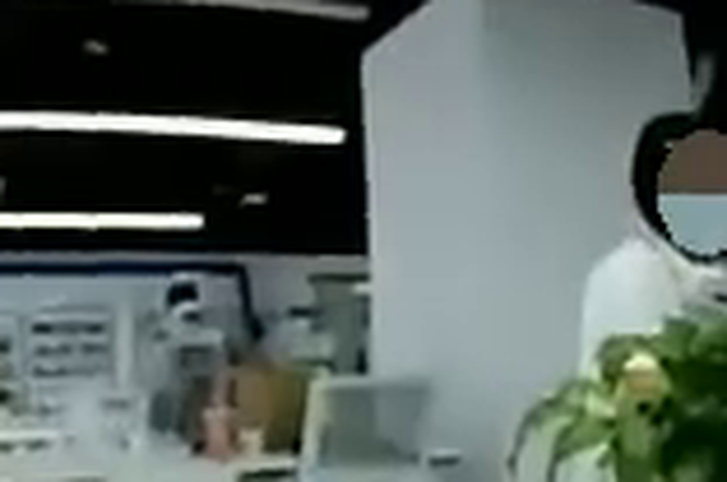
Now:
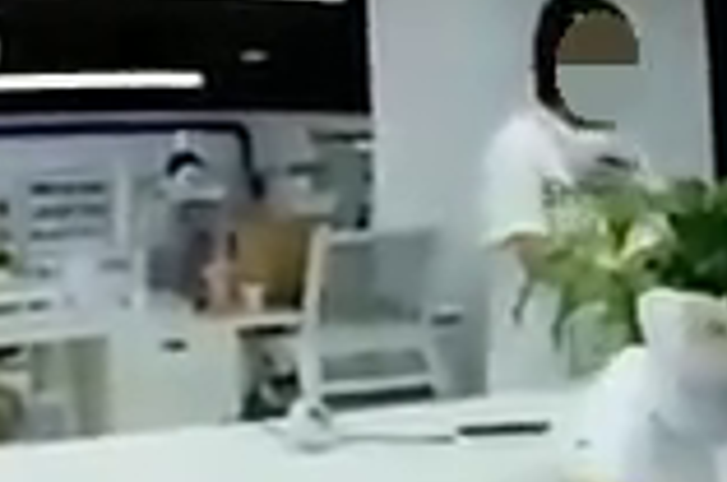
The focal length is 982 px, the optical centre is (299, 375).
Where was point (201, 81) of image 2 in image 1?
[201, 222]
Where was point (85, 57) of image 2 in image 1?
[86, 197]
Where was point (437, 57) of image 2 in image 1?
[434, 198]
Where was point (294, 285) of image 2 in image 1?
[292, 429]
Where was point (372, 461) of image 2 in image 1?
out of view
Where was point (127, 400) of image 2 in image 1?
out of view
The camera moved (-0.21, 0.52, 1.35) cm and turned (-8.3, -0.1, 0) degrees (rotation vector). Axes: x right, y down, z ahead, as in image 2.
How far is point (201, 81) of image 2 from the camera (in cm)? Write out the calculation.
In image 1: (201, 222)
Lens distortion: too large to triangulate
Depth by eye ≈ 496.9 cm
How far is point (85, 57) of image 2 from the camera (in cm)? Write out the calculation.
In image 1: (86, 197)
Lens distortion: too large to triangulate
Depth by eye ≈ 484.6 cm
